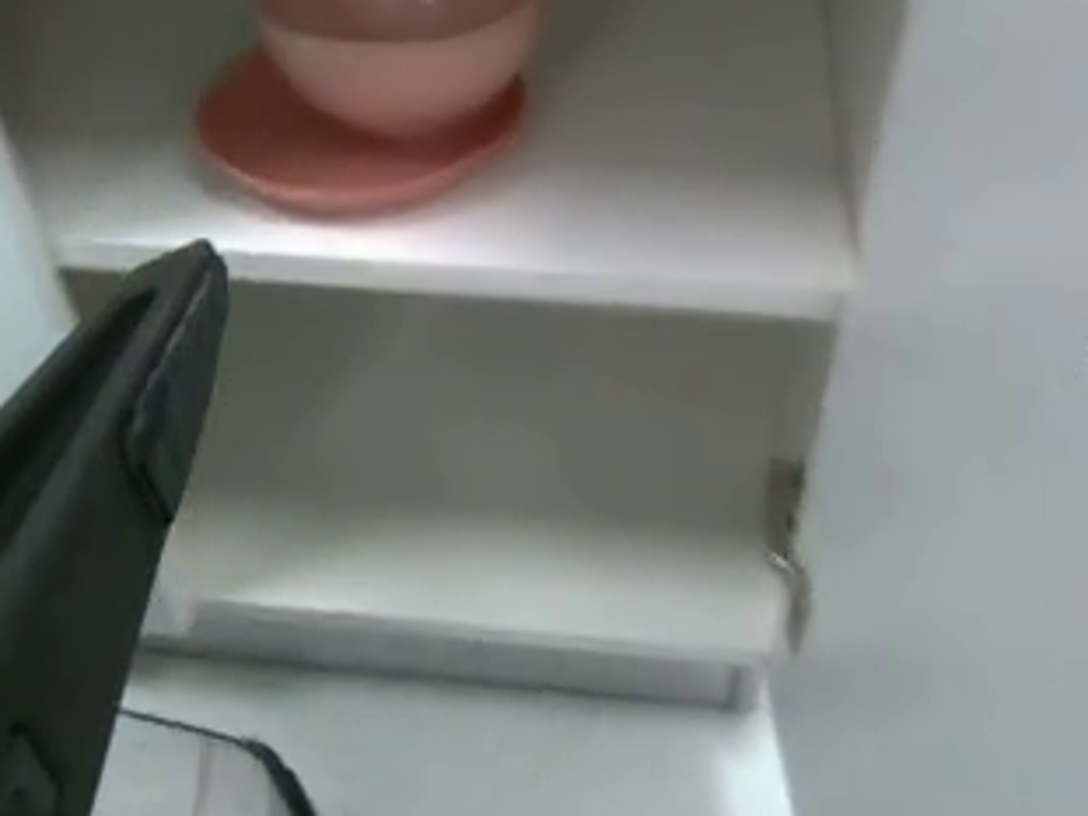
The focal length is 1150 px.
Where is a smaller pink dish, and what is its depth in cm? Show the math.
Pixel: (327, 169)
Edges: (196, 121), (491, 157)
Size in pixels = √((491 - 196)² + (157 - 121)²) = 297 px
True size ≈ 14.8 cm
Distance = focal length · true size / size in pixels = 1150 · 14.8 / 297 = 57.3 cm
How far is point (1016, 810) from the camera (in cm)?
33.5
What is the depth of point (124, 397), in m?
0.10
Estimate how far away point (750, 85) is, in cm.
58.9
